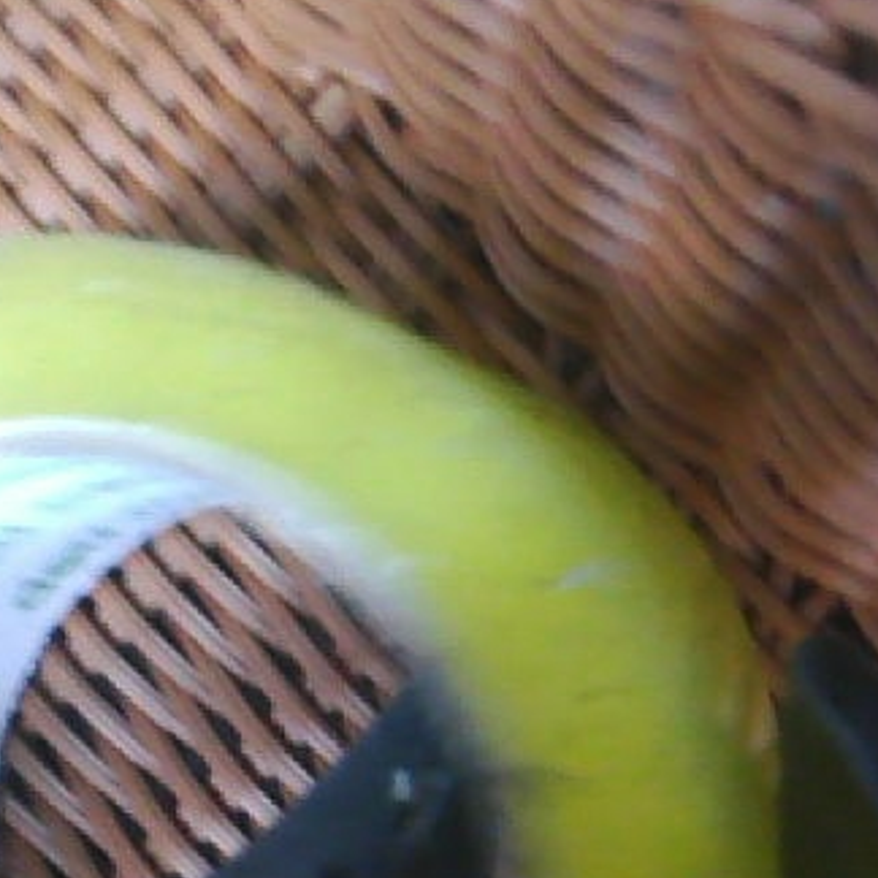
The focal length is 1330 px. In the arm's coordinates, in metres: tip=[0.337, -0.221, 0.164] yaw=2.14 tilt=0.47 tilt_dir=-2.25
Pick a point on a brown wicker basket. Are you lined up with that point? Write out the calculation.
Brown wicker basket: pixel (611, 107)
Where the gripper would land: (628, 805)
Offset right in the image: about -0.004 m
Offset up in the image: about 0.064 m
Image right, in the arm's axes = (cos(yaw), sin(yaw)) = (cos(2.14), sin(2.14)) = (-0.539, 0.842)
Image up, in the arm's axes = (-sin(yaw), cos(yaw)) = (-0.842, -0.539)
Move = offset right * image right + offset up * image up = -0.004 * (-0.539, 0.842) + 0.064 * (-0.842, -0.539) = (-0.052, -0.038) m
Goal = tip + move = (0.337, -0.221) + (-0.052, -0.038) = (0.285, -0.259) m
Length of the move = sqrt((-0.052)^2 + (-0.038)^2) = 0.064 m
Lined up (within 0.02 m)? 0.064 >= 0.02, so no
